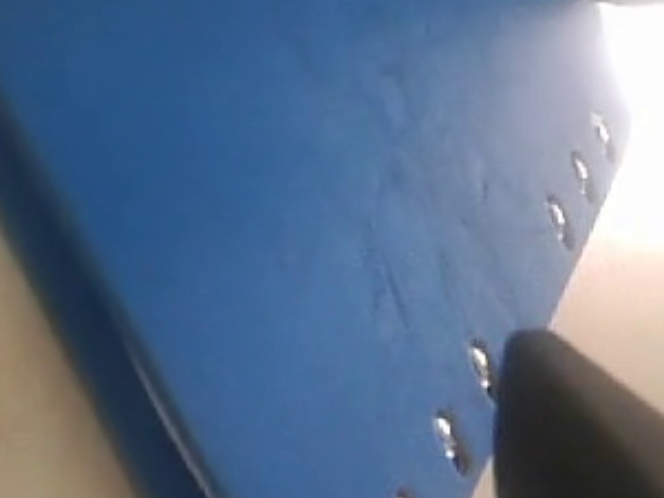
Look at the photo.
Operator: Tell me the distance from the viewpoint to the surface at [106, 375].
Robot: 14 centimetres
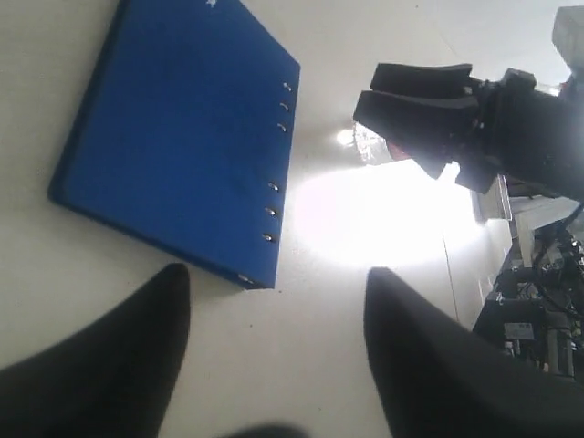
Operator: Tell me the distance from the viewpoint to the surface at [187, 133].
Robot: 25 centimetres
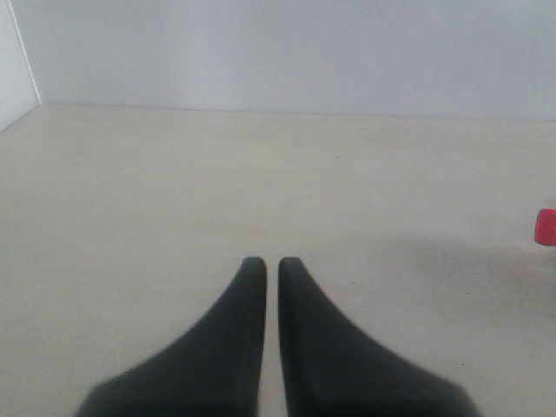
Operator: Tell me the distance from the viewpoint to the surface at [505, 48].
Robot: 55 centimetres
